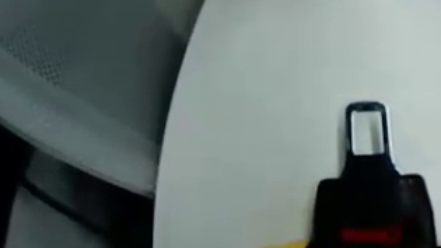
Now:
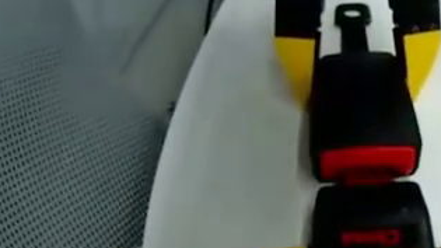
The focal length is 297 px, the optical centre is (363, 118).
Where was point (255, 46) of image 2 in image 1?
out of view
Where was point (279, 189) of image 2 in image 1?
out of view
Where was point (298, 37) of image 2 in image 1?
out of view
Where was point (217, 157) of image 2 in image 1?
out of view
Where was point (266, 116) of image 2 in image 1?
out of view
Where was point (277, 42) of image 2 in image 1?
out of view
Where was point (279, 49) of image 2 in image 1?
out of view
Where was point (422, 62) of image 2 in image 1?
out of view
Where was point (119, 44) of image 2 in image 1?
out of view
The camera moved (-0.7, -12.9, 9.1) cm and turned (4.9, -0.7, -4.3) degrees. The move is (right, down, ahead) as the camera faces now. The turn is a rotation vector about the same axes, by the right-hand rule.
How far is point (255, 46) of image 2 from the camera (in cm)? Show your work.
Match in image 1: out of view, so can't triangulate
Depth by eye ≈ 20.7 cm
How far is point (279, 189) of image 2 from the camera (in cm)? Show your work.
Match in image 1: out of view, so can't triangulate
Depth by eye ≈ 14.4 cm
